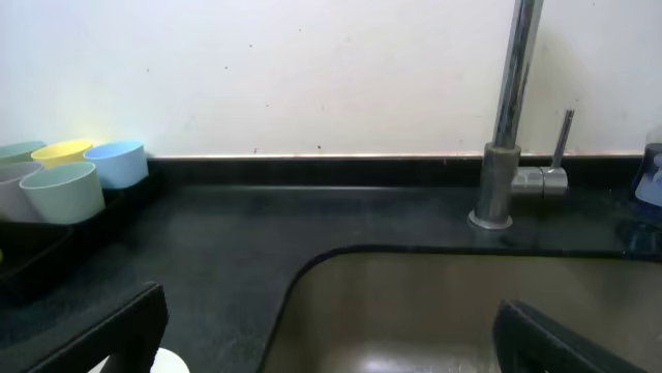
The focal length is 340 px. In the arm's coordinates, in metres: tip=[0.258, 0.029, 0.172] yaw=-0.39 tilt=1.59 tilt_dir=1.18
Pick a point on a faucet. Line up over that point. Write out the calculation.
Faucet: pixel (509, 115)
Where the gripper would land: below the picture
Gap right in the picture ≈ 0.177 m
Gap up in the picture ≈ 0.274 m
Picture right, in the arm's axes = (cos(yaw), sin(yaw)) = (cos(-0.39), sin(-0.39)) = (0.925, -0.380)
Picture up, in the arm's axes = (-sin(yaw), cos(yaw)) = (0.380, 0.925)
Move = gap right × picture right + gap up × picture up = 0.177 × (0.925, -0.380) + 0.274 × (0.380, 0.925) = (0.268, 0.186) m
Target = tip + move = (0.258, 0.029) + (0.268, 0.186) = (0.526, 0.215) m
Length of the move = √(0.268² + 0.186²) = 0.326 m
Lined up before moving (within 0.02 m)? 0.326 ≥ 0.02, so no
